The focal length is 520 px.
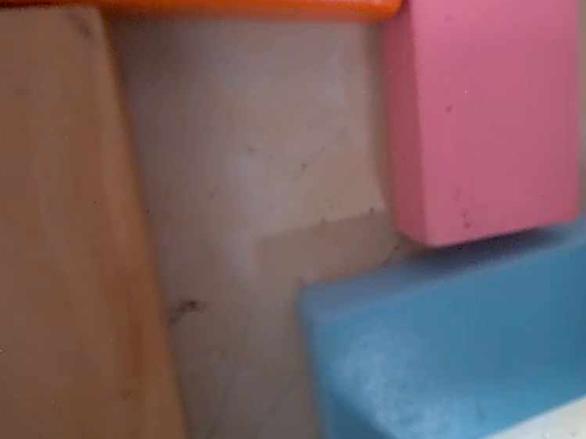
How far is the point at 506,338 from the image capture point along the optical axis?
82mm

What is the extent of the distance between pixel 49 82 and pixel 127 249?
2.1 cm

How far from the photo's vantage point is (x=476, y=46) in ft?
0.239

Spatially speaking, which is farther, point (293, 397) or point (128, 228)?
point (293, 397)

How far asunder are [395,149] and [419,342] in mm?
29

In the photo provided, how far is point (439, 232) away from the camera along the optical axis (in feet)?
0.251

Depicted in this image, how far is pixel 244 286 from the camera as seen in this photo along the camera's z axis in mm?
87

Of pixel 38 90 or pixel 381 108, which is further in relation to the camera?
pixel 381 108

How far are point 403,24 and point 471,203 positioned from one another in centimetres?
2.7

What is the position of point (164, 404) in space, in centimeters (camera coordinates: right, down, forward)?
(-1.6, 2.3, 7.5)

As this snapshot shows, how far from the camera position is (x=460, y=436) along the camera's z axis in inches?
3.28

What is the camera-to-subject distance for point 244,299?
0.288 feet

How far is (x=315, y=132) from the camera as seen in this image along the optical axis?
85 mm

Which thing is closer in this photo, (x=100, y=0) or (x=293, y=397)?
(x=100, y=0)

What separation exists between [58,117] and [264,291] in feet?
0.126

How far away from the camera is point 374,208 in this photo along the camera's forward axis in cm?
8.9

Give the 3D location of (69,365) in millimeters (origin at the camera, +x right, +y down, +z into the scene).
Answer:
(-27, 17, 73)

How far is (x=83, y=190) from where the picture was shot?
0.069 metres

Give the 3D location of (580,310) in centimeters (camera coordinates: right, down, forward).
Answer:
(4.9, 1.5, 8.4)

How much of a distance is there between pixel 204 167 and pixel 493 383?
0.184 feet

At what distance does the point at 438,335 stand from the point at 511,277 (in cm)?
1.5
